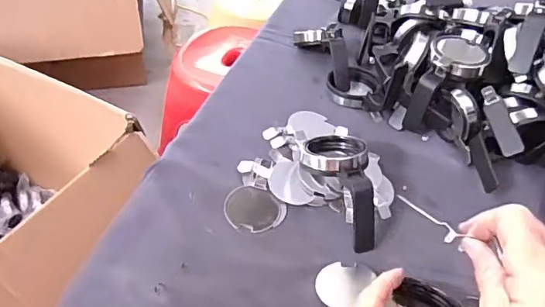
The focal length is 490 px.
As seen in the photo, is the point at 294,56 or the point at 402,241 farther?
the point at 294,56

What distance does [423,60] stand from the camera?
59.3cm

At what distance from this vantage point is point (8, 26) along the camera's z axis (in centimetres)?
119.8

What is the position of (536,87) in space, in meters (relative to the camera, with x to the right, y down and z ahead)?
(0.303, -0.075, 0.558)

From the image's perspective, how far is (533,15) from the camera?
0.543 m

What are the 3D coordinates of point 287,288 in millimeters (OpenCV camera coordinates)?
(14, 123, 444)

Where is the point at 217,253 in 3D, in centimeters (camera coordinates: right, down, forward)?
(-5.3, 9.6, 46.4)

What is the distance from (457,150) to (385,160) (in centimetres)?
9.6

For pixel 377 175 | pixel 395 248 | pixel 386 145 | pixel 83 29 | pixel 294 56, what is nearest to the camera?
pixel 395 248

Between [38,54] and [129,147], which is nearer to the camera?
[129,147]

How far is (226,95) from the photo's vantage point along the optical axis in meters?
0.635

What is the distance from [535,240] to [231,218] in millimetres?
288

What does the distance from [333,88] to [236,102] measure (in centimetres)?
13.0

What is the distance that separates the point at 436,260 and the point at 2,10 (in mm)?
1169

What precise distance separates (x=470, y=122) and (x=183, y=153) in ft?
1.082

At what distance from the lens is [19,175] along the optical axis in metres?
1.019

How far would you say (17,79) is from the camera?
1044 millimetres

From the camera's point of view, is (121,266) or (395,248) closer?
(121,266)

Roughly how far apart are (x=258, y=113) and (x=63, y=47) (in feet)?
2.720

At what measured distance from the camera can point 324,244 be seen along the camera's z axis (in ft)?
1.560

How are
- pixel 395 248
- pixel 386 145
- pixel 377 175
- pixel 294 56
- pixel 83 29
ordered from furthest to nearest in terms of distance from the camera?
pixel 83 29 → pixel 294 56 → pixel 386 145 → pixel 377 175 → pixel 395 248

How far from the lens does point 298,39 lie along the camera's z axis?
27.44 inches

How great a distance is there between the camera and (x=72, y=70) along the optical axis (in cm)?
122.8
